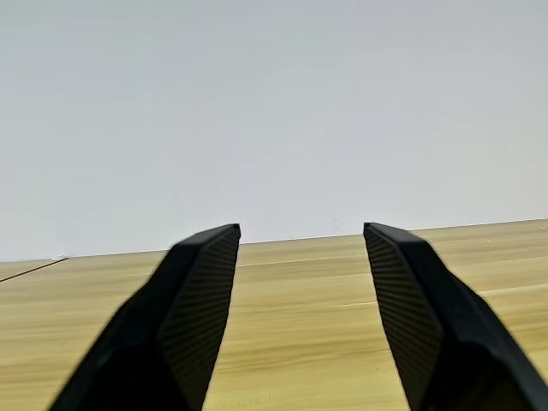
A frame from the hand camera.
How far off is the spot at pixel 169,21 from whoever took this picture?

approximately 19.6 in

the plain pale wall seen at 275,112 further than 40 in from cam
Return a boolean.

false

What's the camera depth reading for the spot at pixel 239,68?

approximately 20.6 in

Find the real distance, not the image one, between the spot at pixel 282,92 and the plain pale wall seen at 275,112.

approximately 1.6 in

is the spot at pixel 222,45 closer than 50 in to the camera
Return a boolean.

true

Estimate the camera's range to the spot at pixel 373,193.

approximately 23.6 in

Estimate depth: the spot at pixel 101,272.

approximately 21.7 in

